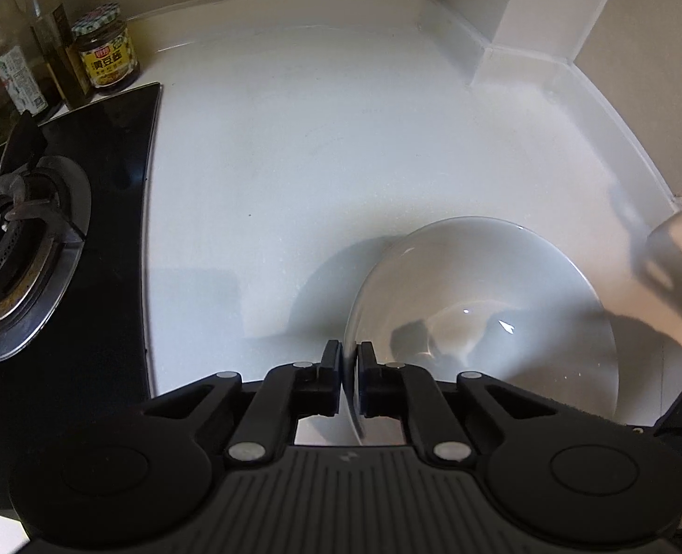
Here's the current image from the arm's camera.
camera depth of the white counter at 332,149: 28.7 centimeters
the spot at pixel 277,387 z-depth: 8.9 centimeters
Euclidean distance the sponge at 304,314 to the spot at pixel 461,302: no sponge in this image
Distance (the spot at pixel 242,348, the spot at pixel 643,287): 38.0 centimeters
the white bowl at 486,308 camera distance: 20.9 centimeters
the black gas stove camera range: 21.2 centimeters
